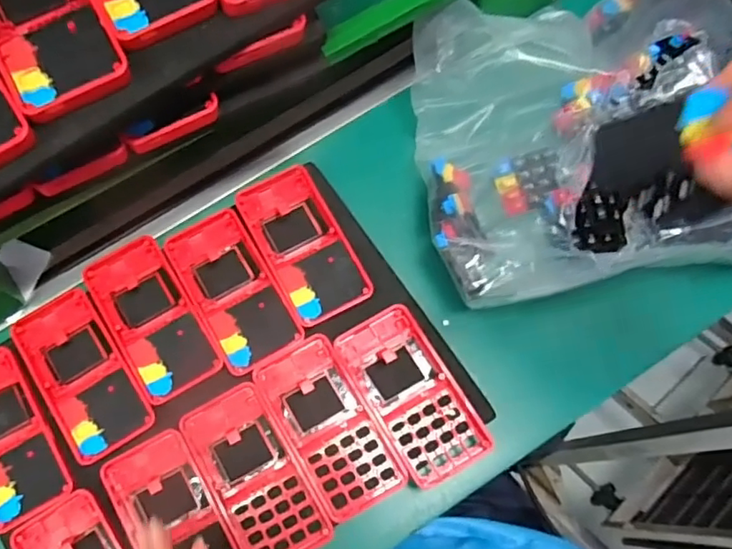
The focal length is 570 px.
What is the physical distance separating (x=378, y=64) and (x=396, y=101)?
0.04 metres

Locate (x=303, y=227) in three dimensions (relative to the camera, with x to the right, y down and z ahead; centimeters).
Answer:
(-5.4, -3.6, 46.3)

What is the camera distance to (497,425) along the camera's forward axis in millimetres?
470

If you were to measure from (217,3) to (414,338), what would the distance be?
0.835ft

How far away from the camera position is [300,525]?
374 mm

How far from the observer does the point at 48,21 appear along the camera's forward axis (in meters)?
0.31

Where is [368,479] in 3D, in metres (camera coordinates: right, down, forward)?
(0.000, 0.145, 0.391)

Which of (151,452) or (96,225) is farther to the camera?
(96,225)

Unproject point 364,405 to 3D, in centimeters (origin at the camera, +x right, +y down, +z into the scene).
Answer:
(-0.3, 9.5, 40.5)

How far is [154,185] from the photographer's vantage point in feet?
1.60

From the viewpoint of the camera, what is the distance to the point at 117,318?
407 mm

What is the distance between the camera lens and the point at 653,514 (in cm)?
92.6

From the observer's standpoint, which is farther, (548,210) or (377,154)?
(377,154)

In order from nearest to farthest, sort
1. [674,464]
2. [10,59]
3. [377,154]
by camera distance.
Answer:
1. [10,59]
2. [377,154]
3. [674,464]

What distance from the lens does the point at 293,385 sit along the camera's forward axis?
0.41 m

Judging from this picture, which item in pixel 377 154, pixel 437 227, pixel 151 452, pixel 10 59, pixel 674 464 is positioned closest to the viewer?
pixel 10 59

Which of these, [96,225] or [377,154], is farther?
[377,154]

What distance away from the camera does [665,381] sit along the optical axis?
1.36 m

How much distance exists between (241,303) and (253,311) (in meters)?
0.01

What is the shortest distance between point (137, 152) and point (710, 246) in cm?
39.5

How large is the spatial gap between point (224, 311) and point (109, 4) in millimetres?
207

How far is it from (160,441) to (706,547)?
72.7 cm

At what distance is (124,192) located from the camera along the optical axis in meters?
0.47
